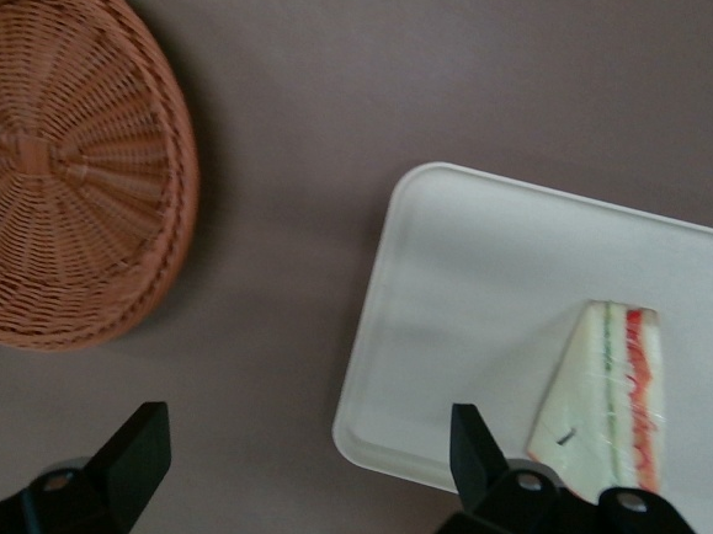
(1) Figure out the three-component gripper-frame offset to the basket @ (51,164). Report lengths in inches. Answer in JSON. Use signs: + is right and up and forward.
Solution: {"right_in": -8.6, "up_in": 3.5, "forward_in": 8.8}
